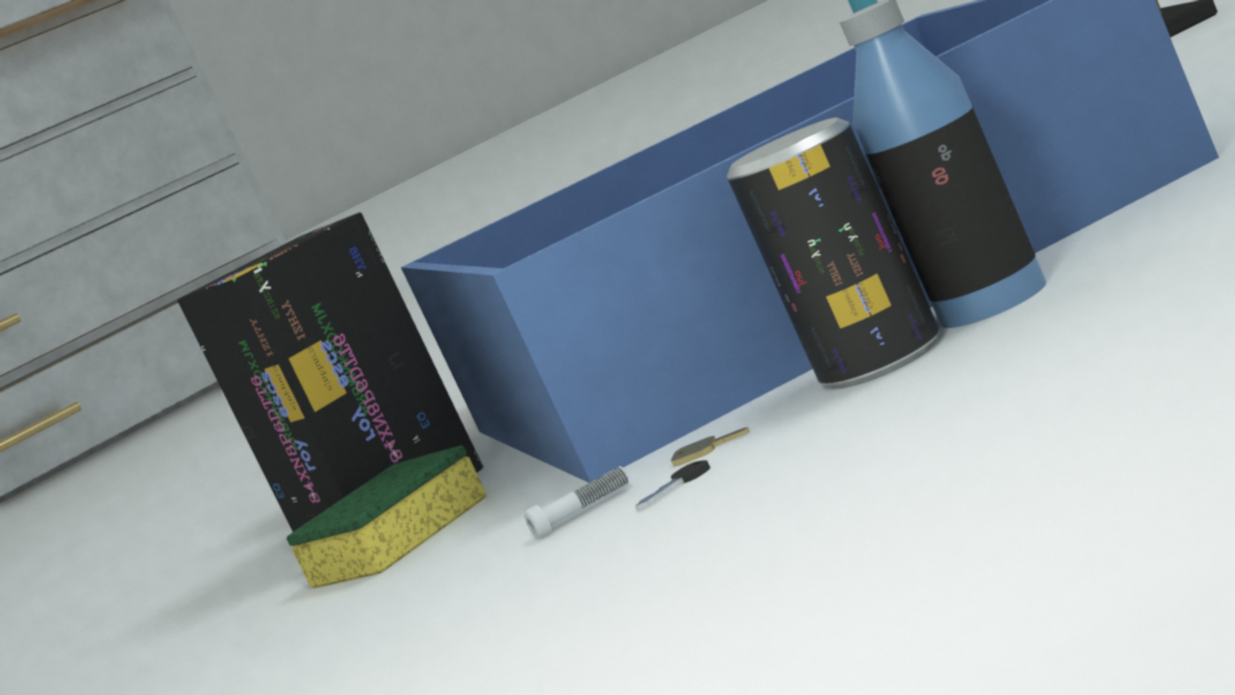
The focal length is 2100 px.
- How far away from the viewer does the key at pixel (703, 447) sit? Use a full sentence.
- From where the picture was taken, the key at pixel (703, 447) is about 103.9 cm away.
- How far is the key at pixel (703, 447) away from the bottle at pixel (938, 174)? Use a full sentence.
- Measured point to point, the key at pixel (703, 447) and the bottle at pixel (938, 174) are 17.8 cm apart.
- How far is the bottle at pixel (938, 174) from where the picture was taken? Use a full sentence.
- The camera is separated from the bottle at pixel (938, 174) by 103.4 cm.
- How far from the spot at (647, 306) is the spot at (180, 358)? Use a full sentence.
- The real-world distance between the spot at (180, 358) and the spot at (647, 306) is approximately 133.5 cm.
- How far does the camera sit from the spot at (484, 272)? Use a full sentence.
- The spot at (484, 272) sits 110.1 cm from the camera.
